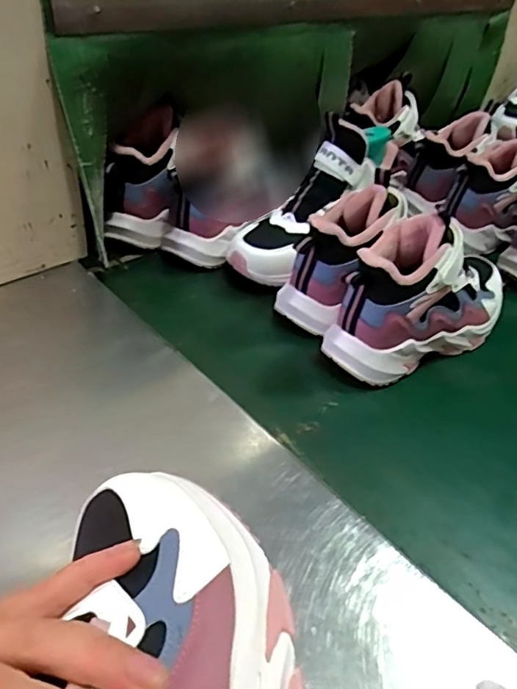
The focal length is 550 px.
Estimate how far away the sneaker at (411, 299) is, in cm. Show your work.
Edges: (322, 352), (459, 226)
Physical size across the view: about 18.4 cm
Apparent size = sqrt((459 - 322)^2 + (352 - 226)^2) = 186 px
Distance = focal length * physical size / apparent size = 550 * 18.4 / 186 = 54.4 cm
